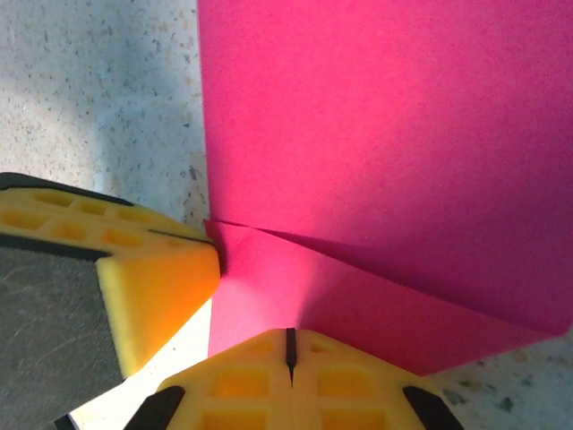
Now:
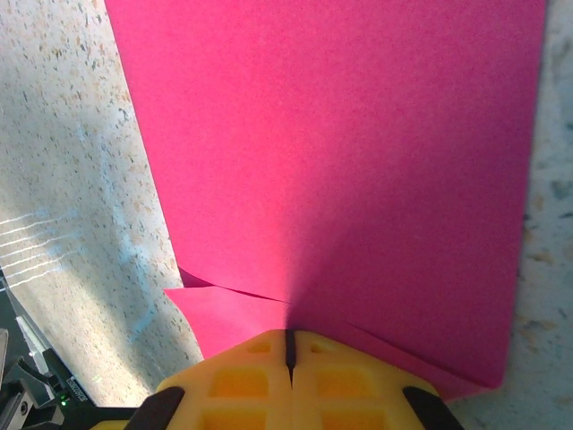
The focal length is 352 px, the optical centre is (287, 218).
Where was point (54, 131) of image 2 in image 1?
[71, 71]
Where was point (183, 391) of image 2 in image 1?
on the gripper
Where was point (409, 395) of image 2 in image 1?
on the gripper
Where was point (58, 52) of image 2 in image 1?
out of view
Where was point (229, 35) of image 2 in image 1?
out of view
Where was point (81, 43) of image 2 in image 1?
out of view
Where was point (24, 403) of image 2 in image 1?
out of view
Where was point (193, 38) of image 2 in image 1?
out of view
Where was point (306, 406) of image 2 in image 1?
on the gripper
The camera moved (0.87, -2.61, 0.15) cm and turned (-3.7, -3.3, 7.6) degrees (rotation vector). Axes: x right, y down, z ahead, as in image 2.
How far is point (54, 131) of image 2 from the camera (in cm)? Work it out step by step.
Match in image 1: (71, 71)
Lens distortion: small
With the camera's turn undone = (71, 71) rotated by (3.7, 3.3, -7.6) degrees = (74, 78)
Parallax in y = 78 − 131 = -53 px
Pixels from centre = 78 − 218 = -140 px
Depth = (focal length × move down − pixels from centre × move ahead) ÷ parallax = (352 × (-2.61) − (-140) × 0.15) ÷ (-53) = (-918.72 − (-21)) ÷ (-53) = -897.72 ÷ (-53) = 16.9 cm
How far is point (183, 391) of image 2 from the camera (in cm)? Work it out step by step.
Match in image 1: it moves with the camera, so can't triangulate
Estimated depth ≈ 6.1 cm
